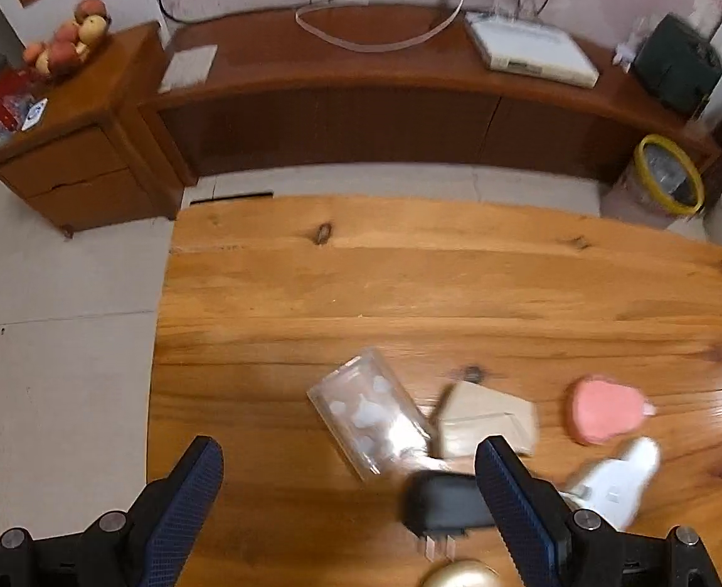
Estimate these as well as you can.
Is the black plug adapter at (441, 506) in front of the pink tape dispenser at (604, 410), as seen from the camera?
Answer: Yes.
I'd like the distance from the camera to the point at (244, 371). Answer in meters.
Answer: 0.223 meters.
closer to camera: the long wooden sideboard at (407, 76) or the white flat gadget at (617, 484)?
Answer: The white flat gadget.
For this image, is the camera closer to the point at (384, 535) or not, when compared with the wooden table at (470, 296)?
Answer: Yes.
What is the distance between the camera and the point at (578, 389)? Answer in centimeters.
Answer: 21.3 centimeters.
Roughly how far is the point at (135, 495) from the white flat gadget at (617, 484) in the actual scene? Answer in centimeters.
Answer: 97.7 centimeters.
